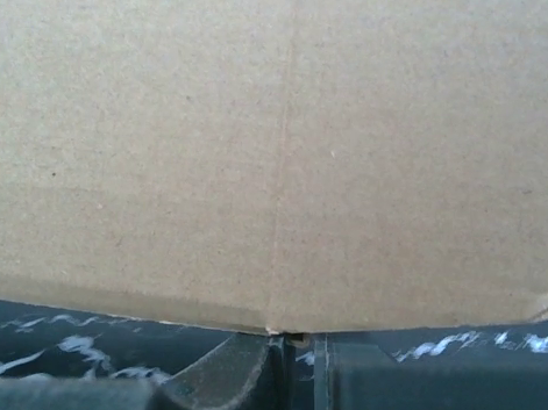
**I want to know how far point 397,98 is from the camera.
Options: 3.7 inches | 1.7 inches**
3.7 inches

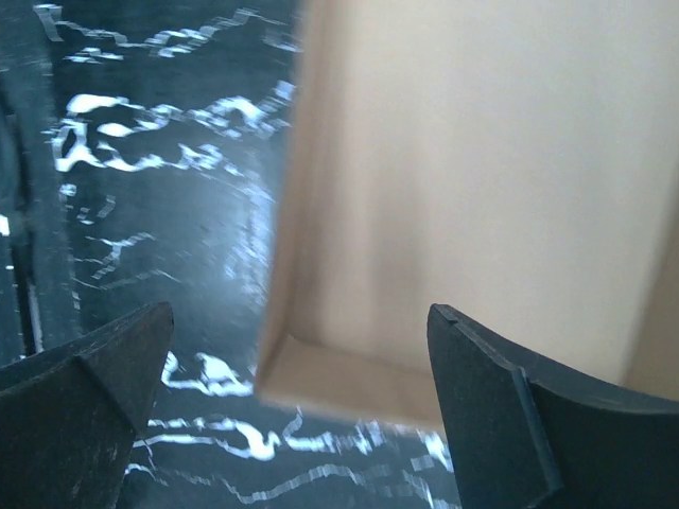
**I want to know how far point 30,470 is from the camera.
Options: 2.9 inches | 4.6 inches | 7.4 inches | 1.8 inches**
2.9 inches

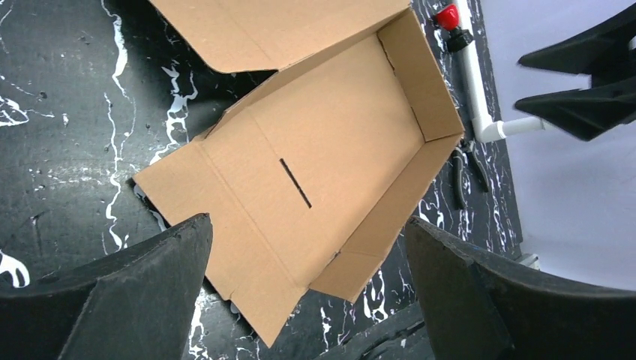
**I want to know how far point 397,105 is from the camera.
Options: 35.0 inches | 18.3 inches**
18.3 inches

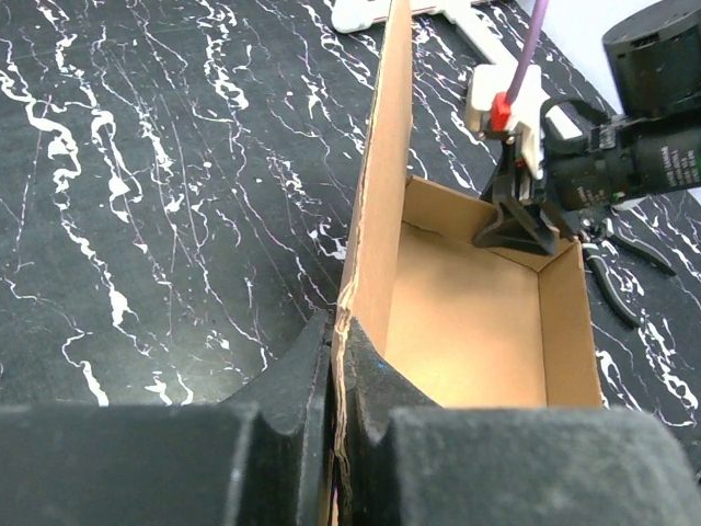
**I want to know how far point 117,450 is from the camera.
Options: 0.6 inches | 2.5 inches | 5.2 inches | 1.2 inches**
1.2 inches

